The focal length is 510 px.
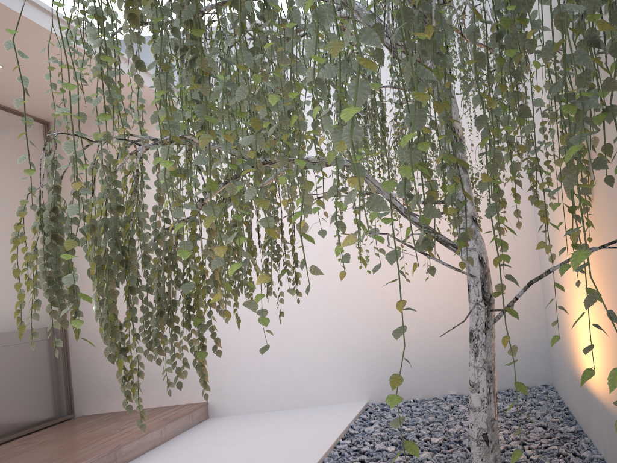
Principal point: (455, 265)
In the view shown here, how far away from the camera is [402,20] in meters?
0.65

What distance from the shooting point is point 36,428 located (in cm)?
382

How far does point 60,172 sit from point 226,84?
4.28 metres

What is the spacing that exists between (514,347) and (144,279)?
4136 millimetres

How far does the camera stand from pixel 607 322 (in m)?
2.08

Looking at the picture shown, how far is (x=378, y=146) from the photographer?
216 centimetres

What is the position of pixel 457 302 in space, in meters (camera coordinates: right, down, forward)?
(0.06, 0.30, 4.05)

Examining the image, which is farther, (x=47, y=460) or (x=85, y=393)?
(x=85, y=393)

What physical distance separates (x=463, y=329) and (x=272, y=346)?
61.1 inches

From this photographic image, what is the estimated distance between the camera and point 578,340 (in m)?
2.73

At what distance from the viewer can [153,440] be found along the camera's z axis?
3.43m

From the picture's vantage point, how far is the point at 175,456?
3.18 m

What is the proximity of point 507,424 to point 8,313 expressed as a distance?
3.69m

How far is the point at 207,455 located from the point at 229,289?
2.55 metres

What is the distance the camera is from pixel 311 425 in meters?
3.52

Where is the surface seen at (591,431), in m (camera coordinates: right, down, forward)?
(0.75, 0.87, 2.64)

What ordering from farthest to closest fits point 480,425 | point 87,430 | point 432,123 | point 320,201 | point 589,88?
point 87,430 → point 480,425 → point 320,201 → point 589,88 → point 432,123

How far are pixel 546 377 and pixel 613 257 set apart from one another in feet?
7.57

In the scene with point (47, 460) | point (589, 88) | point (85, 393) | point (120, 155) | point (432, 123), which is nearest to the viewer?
point (432, 123)

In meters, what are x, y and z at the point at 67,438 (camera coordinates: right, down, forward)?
(-2.57, 1.17, 3.43)

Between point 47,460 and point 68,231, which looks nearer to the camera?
point 68,231

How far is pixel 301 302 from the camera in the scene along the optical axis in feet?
13.5
